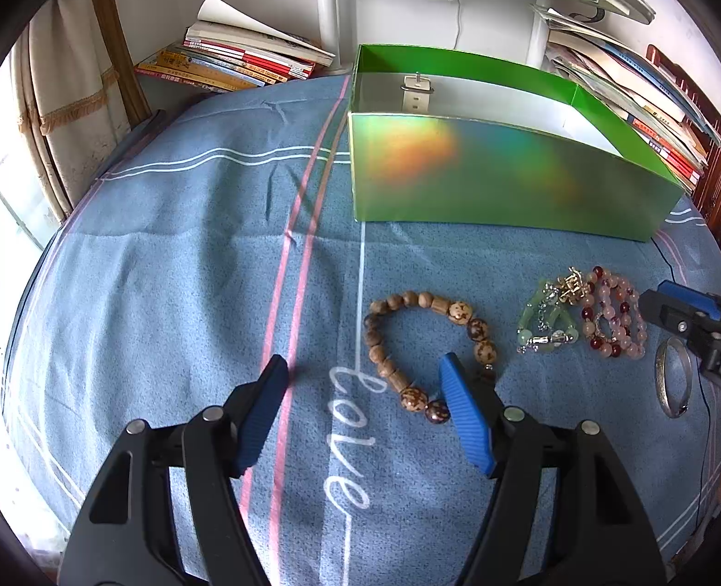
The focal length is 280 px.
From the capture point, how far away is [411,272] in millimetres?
152

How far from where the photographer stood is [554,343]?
12.1 cm

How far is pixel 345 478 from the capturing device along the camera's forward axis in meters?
0.101

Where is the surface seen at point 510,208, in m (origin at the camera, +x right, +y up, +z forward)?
(0.092, 0.052, 0.151)

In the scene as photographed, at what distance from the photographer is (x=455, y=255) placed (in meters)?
0.157

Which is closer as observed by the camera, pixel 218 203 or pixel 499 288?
pixel 499 288

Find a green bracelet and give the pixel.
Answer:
(544,322)

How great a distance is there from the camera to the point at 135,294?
0.496ft

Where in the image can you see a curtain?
[63, 108]

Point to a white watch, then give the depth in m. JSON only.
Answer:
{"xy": [417, 92], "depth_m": 0.166}

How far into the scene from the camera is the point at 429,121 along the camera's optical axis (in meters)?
0.108

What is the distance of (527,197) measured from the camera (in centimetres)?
14.2

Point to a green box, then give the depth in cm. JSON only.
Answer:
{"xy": [500, 177], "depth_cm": 13.2}

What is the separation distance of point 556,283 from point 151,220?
0.309m

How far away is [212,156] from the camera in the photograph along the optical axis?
22.3 cm

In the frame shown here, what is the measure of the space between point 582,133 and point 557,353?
0.300 metres

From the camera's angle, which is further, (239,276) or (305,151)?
(305,151)

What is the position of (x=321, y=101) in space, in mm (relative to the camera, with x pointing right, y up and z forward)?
(-46, 223, 274)

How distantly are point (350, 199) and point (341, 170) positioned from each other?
3.5 cm

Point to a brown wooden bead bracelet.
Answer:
[422, 352]

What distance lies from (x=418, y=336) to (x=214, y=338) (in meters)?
0.105

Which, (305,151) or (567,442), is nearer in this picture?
(567,442)

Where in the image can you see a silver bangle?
[674, 382]
